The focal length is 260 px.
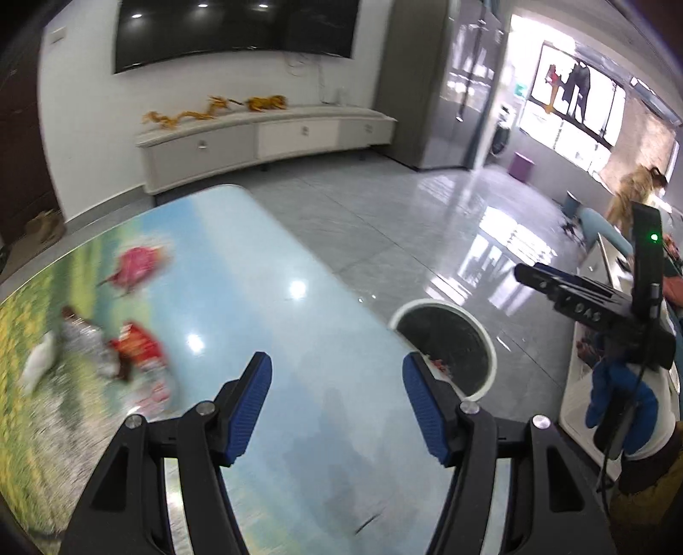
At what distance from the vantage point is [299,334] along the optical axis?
0.745 feet

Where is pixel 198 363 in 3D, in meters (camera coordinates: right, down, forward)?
(-0.117, 0.063, 0.192)

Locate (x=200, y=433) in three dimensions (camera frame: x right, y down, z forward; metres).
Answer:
(-0.040, 0.042, 0.060)

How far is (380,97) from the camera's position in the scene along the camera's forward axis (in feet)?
5.740

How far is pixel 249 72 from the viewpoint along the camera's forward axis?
3.581ft

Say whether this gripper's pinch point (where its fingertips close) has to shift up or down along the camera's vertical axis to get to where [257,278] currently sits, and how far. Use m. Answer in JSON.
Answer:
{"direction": "up", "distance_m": 0.045}

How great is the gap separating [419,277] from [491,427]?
0.989 metres

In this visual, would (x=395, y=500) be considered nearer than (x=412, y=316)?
Yes

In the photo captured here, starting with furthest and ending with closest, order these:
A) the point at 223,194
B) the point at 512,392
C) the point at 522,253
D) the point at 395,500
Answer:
1. the point at 522,253
2. the point at 512,392
3. the point at 223,194
4. the point at 395,500

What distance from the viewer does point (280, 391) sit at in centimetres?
18.9

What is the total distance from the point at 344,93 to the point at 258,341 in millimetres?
2053

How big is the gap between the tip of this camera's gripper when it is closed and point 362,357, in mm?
95

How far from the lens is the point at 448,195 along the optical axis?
1693 millimetres

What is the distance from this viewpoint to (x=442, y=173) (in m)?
2.036

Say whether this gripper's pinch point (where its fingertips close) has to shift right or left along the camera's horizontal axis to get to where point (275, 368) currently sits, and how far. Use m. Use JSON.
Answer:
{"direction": "left", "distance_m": 0.051}

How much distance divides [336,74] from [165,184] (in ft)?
4.622

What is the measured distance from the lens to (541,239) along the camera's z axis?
61.94 inches

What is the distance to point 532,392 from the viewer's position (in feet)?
2.260

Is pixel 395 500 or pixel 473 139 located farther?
pixel 473 139

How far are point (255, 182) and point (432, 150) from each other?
54.28 inches

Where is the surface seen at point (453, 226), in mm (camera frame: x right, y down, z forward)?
(658, -353, 1369)

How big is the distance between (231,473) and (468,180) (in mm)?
2594

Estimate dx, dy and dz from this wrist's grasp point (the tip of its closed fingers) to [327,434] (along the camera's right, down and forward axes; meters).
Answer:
(-0.008, 0.073, 0.040)

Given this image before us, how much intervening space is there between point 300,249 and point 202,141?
1.167m

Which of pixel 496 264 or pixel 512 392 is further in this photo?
pixel 496 264

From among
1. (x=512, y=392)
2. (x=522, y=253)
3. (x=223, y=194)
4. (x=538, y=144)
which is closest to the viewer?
(x=223, y=194)

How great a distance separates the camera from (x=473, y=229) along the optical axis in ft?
4.564
